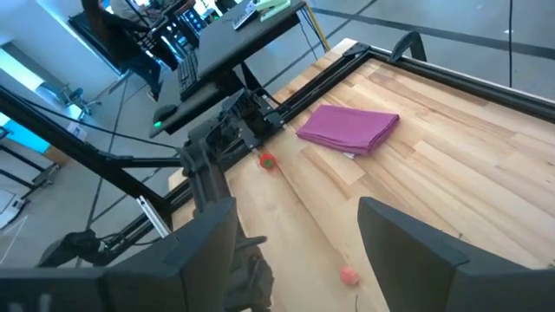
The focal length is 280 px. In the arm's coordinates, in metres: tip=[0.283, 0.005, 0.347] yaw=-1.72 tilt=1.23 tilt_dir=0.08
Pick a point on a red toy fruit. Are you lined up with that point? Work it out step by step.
Red toy fruit: pixel (349, 276)
Spot straight below the gripper: below the image
Error right in the image ~ -0.097 m
Error up in the image ~ 0.115 m
Image right, in the arm's axes = (cos(yaw), sin(yaw)) = (cos(-1.72), sin(-1.72)) = (-0.149, -0.989)
Image up, in the arm's axes = (-sin(yaw), cos(yaw)) = (0.989, -0.149)
Move = error right * image right + error up * image up = -0.097 * (-0.149, -0.989) + 0.115 * (0.989, -0.149) = (0.128, 0.079) m
New position = tip + move = (0.283, 0.005) + (0.128, 0.079) = (0.411, 0.084) m
Distance to move = sqrt(0.128**2 + 0.079**2) = 0.150 m
Lined up (within 0.02 m)? 0.150 >= 0.02, so no
